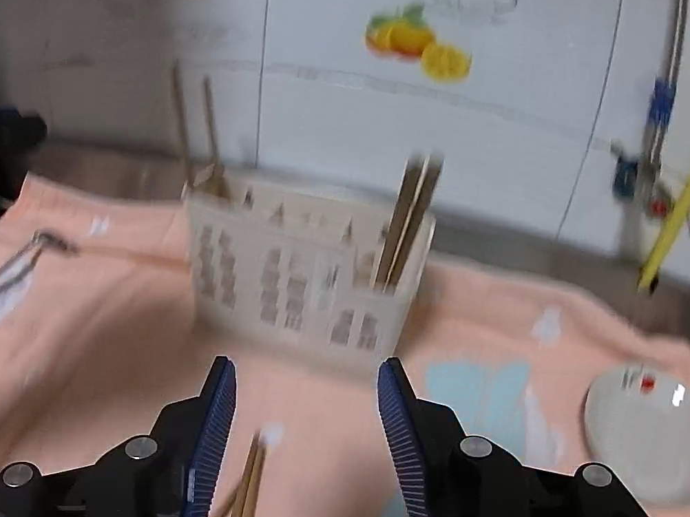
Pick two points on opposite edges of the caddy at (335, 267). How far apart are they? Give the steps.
Real size ≈ 19.8 cm
Endpoints: (191, 272), (425, 264)
Size in pixels = √((425 − 191)² + (272 − 264)²) = 234 px
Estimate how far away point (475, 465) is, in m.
0.07
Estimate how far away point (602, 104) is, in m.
0.30
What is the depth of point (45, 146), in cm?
49.8
